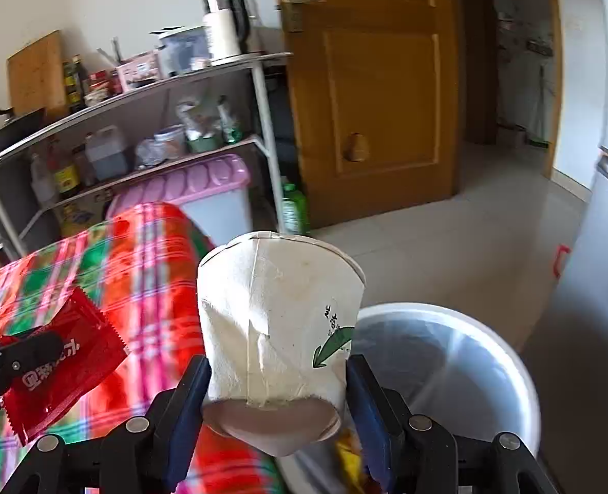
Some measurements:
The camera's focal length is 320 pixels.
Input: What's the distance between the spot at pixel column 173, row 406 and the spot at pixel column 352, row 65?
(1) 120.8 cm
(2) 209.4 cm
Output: 1
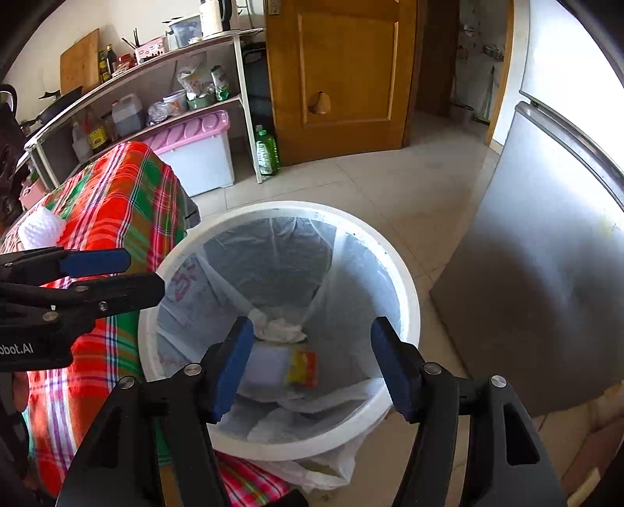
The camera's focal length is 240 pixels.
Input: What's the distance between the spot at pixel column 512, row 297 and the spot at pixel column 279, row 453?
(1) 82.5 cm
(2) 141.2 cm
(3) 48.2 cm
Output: 3
